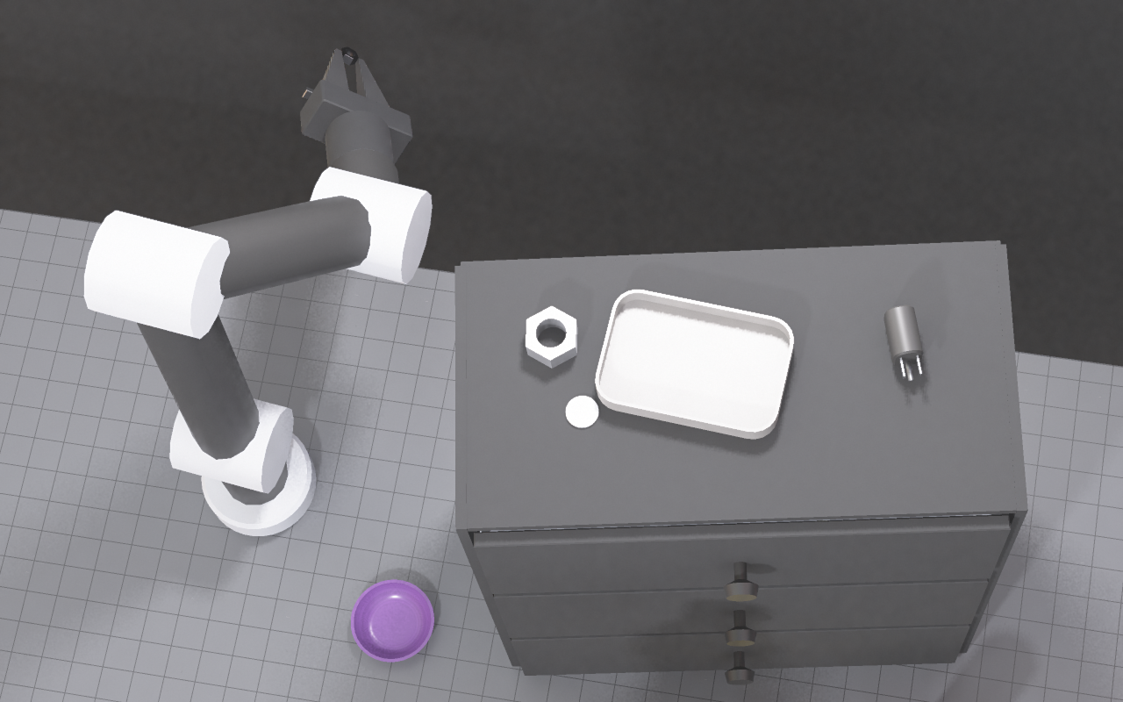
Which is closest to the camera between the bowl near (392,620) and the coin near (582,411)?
the coin
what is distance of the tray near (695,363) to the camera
6.2 ft
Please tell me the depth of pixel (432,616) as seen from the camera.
7.7 ft
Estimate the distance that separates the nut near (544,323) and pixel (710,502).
0.6 ft
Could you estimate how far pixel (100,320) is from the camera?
8.1 ft
